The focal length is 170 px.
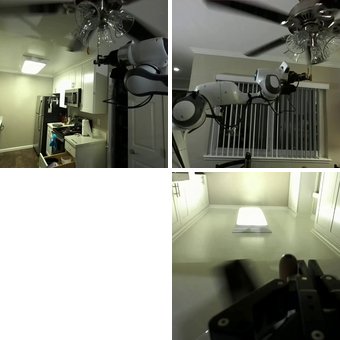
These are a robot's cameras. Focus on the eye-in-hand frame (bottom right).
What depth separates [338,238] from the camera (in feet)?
5.612

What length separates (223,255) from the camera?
1.649 metres

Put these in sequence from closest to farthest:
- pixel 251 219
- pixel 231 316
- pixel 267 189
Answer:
1. pixel 231 316
2. pixel 251 219
3. pixel 267 189

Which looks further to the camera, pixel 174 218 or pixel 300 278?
pixel 174 218

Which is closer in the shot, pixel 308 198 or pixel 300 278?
pixel 300 278

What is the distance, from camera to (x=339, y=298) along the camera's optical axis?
0.093 m

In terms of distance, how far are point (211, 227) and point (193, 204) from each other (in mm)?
611

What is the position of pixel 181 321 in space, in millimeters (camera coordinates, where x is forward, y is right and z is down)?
(896, -364, 323)

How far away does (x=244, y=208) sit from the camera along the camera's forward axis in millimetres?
3450

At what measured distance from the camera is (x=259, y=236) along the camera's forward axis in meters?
2.137

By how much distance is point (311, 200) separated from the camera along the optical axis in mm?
3172

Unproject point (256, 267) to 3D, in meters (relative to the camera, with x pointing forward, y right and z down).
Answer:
(1.427, 0.005, 0.100)

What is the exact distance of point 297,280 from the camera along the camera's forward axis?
0.123 m

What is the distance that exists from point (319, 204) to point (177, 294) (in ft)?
6.477

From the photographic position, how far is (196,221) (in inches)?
107.33

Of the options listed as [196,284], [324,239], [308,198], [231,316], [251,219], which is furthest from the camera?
[308,198]

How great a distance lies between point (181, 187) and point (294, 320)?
2.584m

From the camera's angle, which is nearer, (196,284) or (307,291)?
(307,291)

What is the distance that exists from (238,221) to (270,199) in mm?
1597

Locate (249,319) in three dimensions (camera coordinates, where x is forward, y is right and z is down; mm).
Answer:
(90, -3, 33)

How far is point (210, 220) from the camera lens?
9.238 feet

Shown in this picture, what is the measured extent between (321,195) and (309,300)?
7.864 feet

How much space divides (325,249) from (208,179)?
2.938 metres
